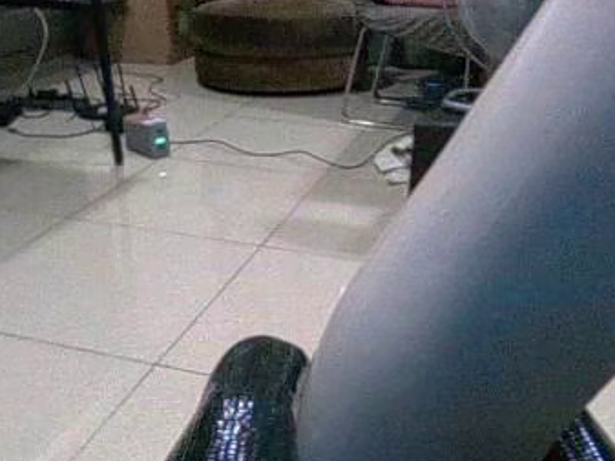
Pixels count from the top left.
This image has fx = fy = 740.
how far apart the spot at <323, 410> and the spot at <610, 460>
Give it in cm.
2.6 centimeters
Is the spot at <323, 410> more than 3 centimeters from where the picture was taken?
yes
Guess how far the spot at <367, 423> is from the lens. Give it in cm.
6.1 centimeters
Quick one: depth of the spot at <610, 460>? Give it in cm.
6.3 centimeters
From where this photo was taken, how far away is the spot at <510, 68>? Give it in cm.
6.4 centimeters
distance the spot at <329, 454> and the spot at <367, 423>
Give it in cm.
0.5 centimeters
